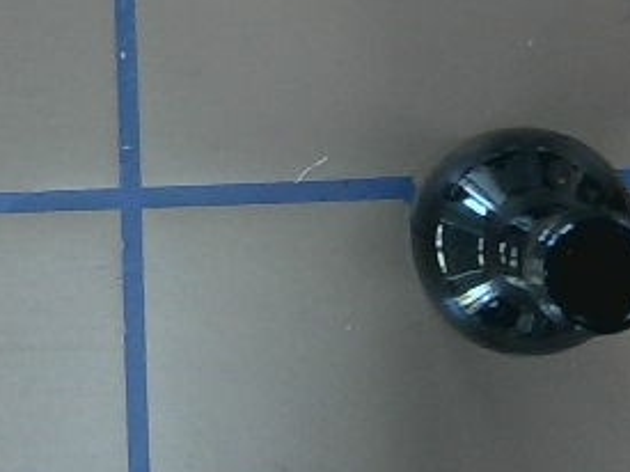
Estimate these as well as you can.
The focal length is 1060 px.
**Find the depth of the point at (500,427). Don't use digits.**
forty-nine centimetres

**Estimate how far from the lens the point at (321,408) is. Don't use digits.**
fifty centimetres

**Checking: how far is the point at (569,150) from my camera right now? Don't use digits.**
thirty-three centimetres

